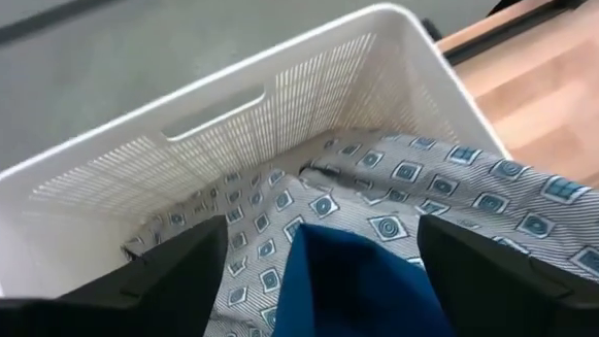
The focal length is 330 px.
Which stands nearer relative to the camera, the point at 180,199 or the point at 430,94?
the point at 430,94

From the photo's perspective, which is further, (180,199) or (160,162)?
(180,199)

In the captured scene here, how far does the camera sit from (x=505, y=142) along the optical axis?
445 millimetres

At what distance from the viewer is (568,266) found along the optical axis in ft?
0.619

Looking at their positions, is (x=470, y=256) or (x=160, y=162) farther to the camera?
(x=160, y=162)

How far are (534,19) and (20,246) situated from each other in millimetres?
654

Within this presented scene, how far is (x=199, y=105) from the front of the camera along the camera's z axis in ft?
0.744

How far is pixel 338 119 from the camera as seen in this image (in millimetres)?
393

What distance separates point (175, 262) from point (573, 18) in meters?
0.661

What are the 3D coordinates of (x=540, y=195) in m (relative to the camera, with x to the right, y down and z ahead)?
(0.143, 0.016, 0.198)

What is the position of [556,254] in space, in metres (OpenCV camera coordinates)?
(0.149, 0.050, 0.194)

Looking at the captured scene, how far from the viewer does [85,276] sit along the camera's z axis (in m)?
0.252

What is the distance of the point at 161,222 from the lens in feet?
1.175

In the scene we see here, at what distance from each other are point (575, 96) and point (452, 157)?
0.386 meters

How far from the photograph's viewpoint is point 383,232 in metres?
0.225

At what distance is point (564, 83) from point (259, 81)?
1.560 ft

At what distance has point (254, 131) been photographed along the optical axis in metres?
0.310
